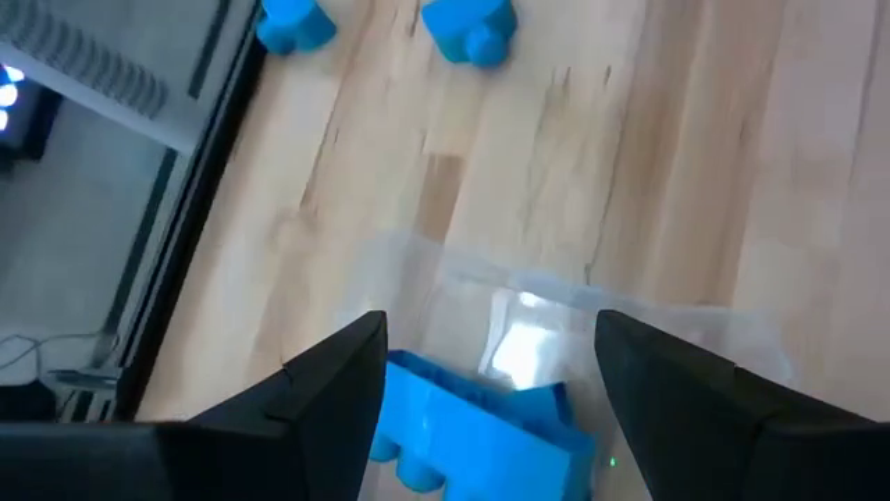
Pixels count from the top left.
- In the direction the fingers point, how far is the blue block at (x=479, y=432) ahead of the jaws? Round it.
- Roughly 3 in
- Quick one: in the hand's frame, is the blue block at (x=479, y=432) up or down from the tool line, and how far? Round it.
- Down 4 in
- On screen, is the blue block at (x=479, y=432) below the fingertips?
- Yes
